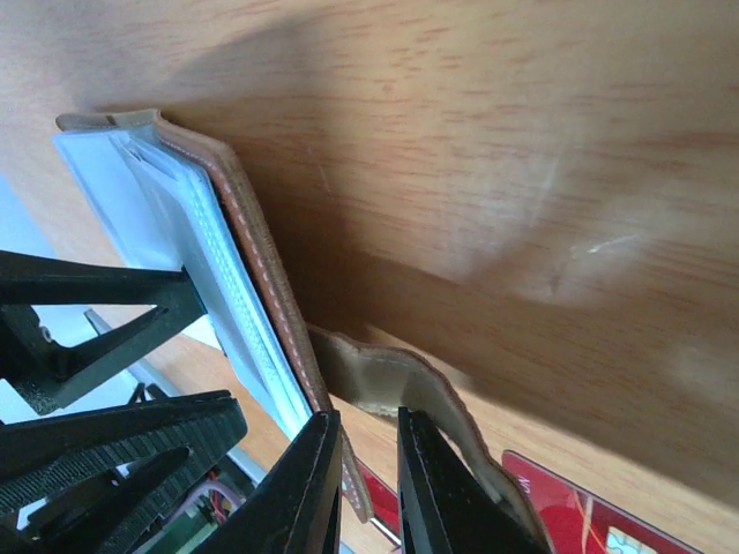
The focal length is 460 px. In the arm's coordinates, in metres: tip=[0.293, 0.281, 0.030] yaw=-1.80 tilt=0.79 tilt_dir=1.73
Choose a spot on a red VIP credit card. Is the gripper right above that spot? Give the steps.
Red VIP credit card: pixel (583, 524)
Where the gripper would land: (401, 403)
Error right in the picture: about 0.041 m
Error up in the picture: about -0.013 m
Picture right, in the arm's axes = (cos(yaw), sin(yaw)) = (cos(-1.80), sin(-1.80)) = (-0.227, -0.974)
Picture up, in the arm's axes = (-sin(yaw), cos(yaw)) = (0.974, -0.227)
Move = error right * picture right + error up * picture up = 0.041 * (-0.227, -0.974) + (-0.013) * (0.974, -0.227) = (-0.022, -0.037) m
Goal = tip + move = (0.293, 0.281) + (-0.022, -0.037) = (0.271, 0.244) m
Length of the move = sqrt((-0.022)^2 + (-0.037)^2) = 0.043 m
Lined up (within 0.02 m)? 0.043 >= 0.02, so no
